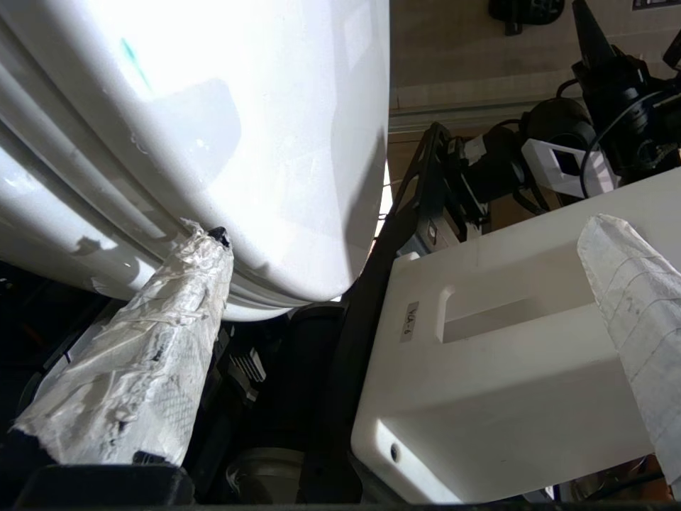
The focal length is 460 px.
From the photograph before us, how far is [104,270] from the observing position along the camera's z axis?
15.0 cm

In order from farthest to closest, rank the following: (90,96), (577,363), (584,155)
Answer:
1. (584,155)
2. (577,363)
3. (90,96)

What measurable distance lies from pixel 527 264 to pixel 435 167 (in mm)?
270

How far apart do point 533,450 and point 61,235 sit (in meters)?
0.282

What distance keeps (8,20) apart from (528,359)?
0.861 ft

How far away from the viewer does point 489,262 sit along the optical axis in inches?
13.42

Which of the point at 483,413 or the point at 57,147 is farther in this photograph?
the point at 483,413

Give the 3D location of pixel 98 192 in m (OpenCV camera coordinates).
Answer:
(-0.065, -0.017, 0.127)

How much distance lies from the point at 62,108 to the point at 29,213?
34 mm

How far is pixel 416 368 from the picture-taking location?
0.976ft

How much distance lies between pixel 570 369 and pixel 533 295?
76mm

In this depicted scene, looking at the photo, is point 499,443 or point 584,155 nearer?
point 499,443

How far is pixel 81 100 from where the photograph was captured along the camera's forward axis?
0.108m

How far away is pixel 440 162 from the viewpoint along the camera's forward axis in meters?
0.589

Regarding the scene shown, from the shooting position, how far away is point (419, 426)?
28.2 centimetres

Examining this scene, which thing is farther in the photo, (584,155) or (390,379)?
(584,155)

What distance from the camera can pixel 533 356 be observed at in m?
0.259

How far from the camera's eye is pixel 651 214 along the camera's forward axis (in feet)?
0.894

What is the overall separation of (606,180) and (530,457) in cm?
38.0

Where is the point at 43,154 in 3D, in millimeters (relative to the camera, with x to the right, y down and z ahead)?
(-73, -25, 117)

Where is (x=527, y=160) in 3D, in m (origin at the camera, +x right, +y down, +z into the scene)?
(0.231, -0.118, 0.556)

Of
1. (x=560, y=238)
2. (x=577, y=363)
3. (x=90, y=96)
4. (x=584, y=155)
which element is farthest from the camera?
(x=584, y=155)

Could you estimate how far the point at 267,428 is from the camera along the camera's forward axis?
0.383 meters
